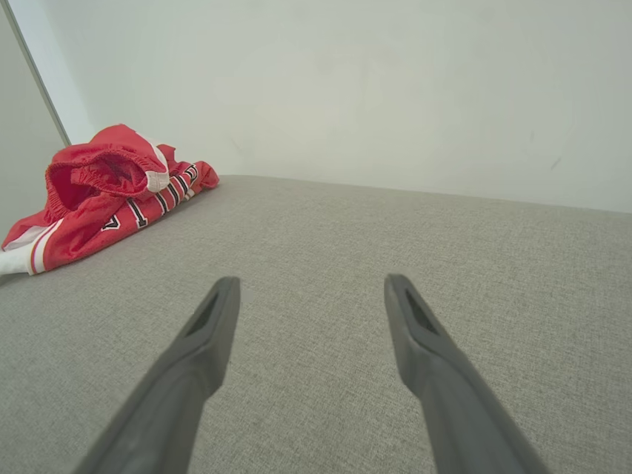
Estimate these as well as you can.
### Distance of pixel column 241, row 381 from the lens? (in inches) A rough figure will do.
9 inches, roughly.

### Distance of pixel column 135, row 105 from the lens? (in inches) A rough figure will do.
36 inches, roughly.

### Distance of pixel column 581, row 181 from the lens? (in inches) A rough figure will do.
19 inches, roughly.

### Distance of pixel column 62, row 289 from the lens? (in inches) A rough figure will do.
14 inches, roughly.

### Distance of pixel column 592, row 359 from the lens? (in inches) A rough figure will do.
7 inches, roughly.

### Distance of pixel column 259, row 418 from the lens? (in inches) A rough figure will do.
8 inches, roughly.

